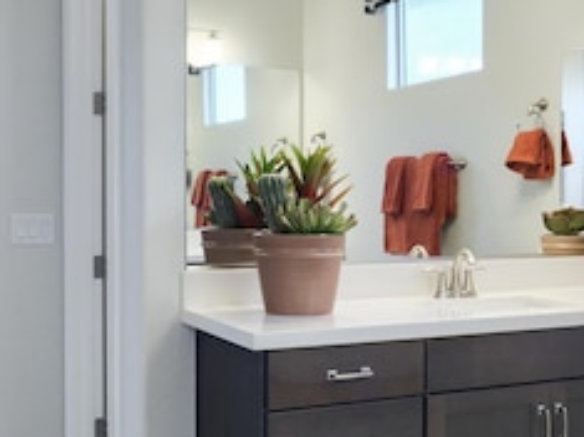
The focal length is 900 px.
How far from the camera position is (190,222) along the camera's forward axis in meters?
2.64

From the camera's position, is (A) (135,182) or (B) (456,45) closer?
(A) (135,182)

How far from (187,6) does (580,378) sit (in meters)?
1.57

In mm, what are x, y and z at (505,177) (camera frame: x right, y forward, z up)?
(767, 3235, 146)

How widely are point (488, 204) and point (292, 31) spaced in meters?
0.94

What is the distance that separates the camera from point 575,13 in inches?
130

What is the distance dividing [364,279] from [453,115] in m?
0.70

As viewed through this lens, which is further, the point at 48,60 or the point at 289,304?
the point at 48,60

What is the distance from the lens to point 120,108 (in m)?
2.81

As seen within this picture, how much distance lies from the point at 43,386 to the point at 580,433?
1993mm

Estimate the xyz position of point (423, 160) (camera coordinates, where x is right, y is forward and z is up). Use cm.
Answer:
(45, 311, 20)

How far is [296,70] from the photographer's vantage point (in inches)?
114

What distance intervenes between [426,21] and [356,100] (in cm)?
41

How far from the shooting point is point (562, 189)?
10.8ft

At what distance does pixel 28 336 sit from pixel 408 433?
1.72 metres

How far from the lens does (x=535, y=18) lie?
3237 mm

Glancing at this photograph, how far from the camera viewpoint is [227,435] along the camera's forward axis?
7.84 feet

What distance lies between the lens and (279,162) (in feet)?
9.07

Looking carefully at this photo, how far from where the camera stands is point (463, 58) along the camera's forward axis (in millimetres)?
3188

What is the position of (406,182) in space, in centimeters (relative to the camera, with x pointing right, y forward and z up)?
(39, 306, 12)

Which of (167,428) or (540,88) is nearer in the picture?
(167,428)
